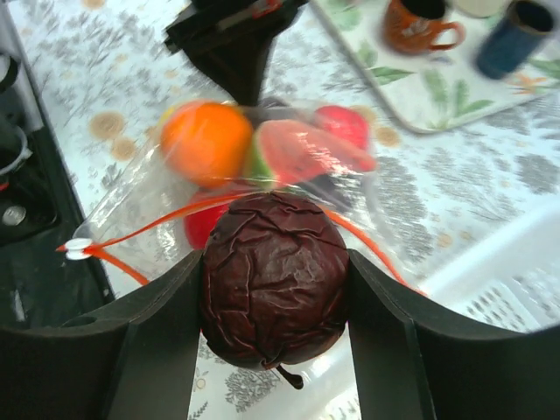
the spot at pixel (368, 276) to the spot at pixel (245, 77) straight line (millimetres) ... 225
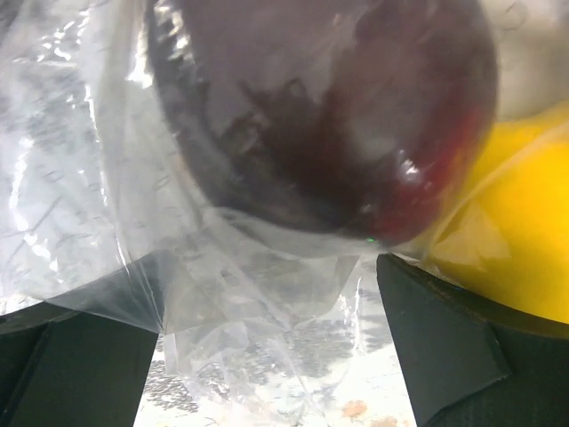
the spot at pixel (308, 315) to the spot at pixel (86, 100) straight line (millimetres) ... 142
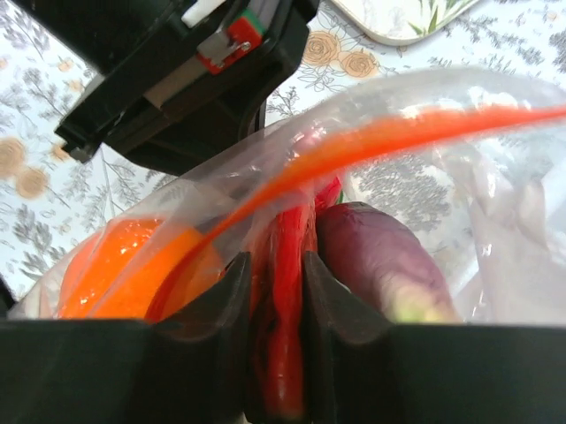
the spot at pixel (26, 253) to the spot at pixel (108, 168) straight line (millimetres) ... 96
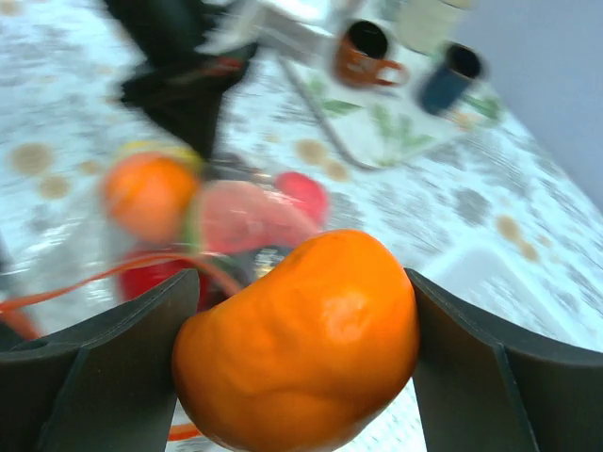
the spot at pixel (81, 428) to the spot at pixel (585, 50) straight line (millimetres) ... 682
